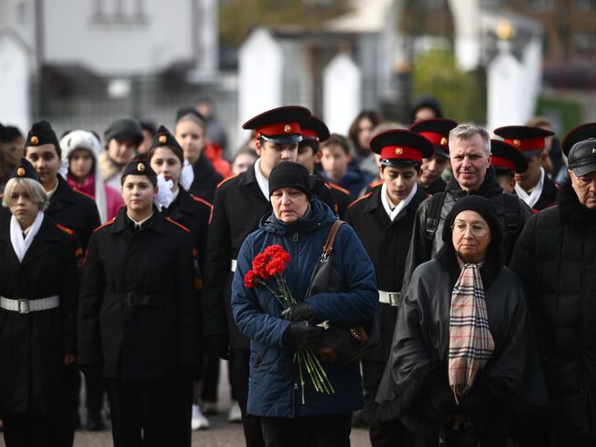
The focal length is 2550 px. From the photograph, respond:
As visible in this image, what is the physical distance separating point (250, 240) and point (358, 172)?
906cm

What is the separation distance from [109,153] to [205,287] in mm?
6185

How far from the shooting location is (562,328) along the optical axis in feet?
43.3

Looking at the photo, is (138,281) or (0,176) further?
(0,176)

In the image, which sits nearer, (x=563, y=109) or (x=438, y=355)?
(x=438, y=355)

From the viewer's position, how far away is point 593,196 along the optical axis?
13175mm

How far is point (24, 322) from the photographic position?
15325 mm

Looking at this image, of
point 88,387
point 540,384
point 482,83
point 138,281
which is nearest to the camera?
point 540,384

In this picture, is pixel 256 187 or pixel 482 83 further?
pixel 482 83

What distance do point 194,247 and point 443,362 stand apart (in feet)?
10.9

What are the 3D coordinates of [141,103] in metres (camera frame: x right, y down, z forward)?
(-3.47, -2.66, 56.39)

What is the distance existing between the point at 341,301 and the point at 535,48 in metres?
55.0

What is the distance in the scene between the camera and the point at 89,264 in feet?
50.1

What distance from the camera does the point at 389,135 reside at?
52.9 ft

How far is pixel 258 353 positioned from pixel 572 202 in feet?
6.05

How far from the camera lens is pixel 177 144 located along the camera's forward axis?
18.2 meters

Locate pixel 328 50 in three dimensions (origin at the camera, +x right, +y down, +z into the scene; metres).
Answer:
(0.76, -4.35, 63.87)

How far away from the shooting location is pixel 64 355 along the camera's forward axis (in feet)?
50.7

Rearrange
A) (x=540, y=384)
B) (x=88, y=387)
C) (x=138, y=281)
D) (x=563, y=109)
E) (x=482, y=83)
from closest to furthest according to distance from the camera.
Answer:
(x=540, y=384), (x=138, y=281), (x=88, y=387), (x=482, y=83), (x=563, y=109)

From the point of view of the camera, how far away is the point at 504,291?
504 inches

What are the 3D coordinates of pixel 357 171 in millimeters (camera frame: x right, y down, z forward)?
(532, -472, 22936)

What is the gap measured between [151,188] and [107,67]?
6467 cm

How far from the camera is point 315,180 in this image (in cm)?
1373
